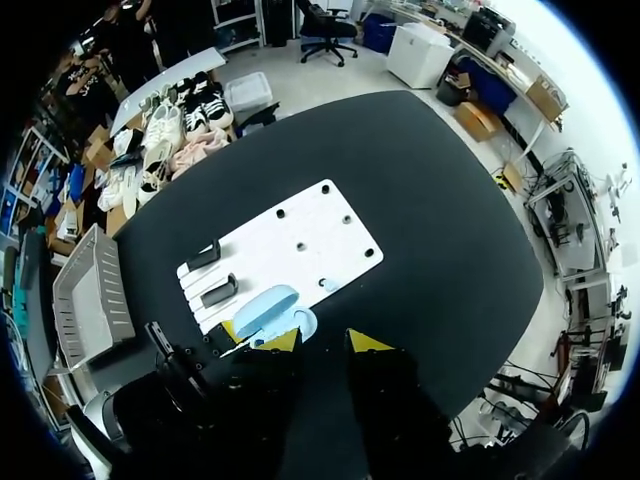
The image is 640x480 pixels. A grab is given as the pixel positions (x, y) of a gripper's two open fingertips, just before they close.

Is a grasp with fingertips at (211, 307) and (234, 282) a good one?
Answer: No

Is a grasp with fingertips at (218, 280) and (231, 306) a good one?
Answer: Yes

